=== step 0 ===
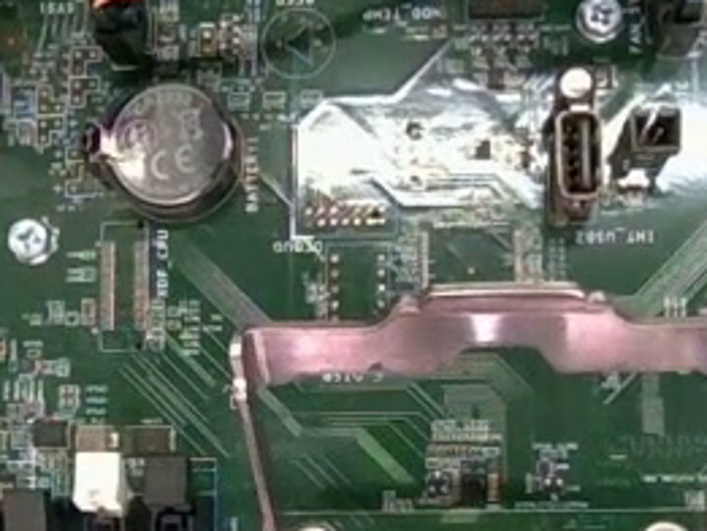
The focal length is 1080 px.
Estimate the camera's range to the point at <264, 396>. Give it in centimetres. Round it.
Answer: 17
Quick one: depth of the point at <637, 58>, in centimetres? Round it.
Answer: 18
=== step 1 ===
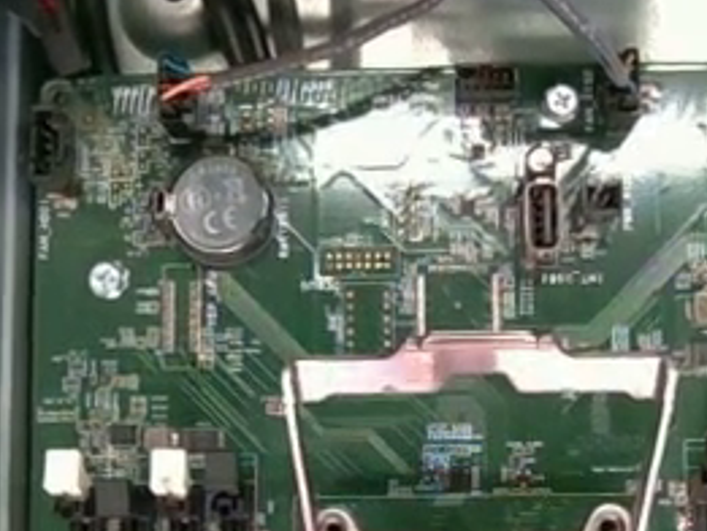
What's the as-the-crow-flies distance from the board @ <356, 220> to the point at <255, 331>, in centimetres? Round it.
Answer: 3
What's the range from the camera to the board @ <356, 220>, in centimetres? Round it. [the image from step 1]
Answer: 23
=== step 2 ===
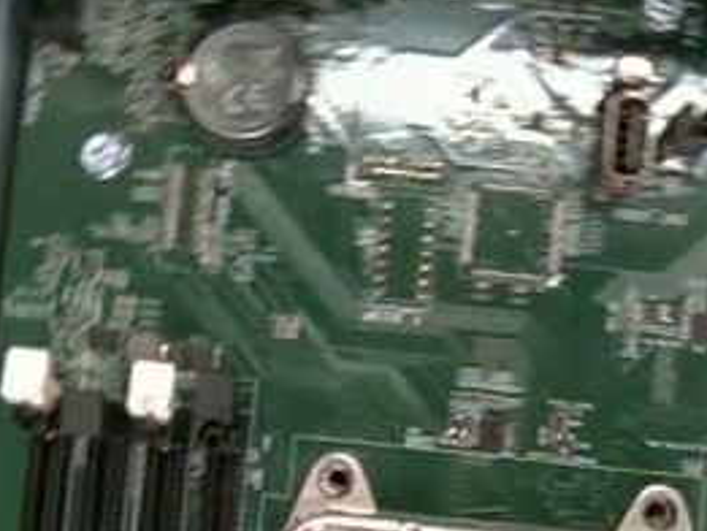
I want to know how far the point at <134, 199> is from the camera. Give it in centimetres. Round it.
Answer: 19
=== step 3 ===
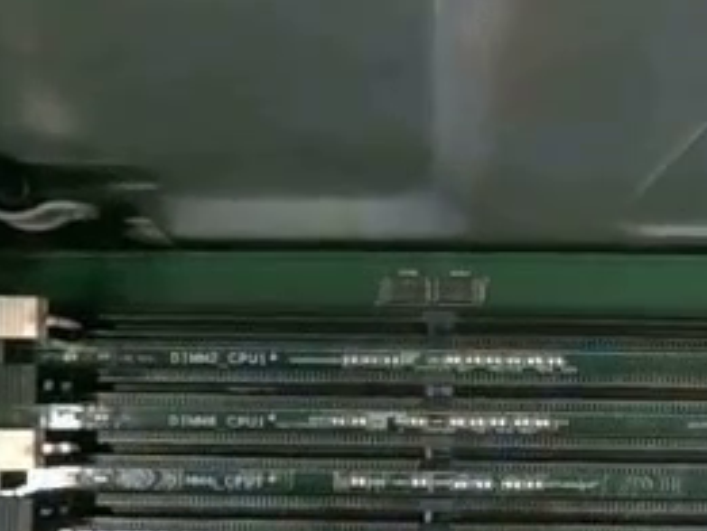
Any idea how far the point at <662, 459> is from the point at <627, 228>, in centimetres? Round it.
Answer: 4
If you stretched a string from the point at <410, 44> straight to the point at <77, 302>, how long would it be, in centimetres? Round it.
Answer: 10
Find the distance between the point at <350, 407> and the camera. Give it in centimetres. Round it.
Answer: 18
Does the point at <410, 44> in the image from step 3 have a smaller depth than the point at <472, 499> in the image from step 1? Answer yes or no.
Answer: yes
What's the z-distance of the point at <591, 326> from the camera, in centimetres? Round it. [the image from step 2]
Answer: 18
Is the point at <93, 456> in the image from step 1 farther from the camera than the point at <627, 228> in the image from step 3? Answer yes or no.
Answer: yes
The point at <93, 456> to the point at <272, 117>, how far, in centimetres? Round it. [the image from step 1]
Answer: 8
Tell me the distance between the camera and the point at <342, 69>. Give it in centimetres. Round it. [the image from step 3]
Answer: 11
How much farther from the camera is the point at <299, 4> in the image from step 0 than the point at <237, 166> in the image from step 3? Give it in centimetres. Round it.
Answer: 4
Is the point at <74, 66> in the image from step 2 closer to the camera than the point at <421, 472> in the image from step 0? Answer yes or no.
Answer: no
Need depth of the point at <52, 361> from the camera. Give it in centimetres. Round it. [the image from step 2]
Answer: 19
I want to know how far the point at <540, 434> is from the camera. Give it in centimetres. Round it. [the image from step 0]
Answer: 17
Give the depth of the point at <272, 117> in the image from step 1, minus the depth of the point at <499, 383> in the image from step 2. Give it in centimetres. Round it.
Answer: 5
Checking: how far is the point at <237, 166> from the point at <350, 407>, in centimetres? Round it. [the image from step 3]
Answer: 5
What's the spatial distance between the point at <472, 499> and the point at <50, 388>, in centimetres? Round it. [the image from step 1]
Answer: 9
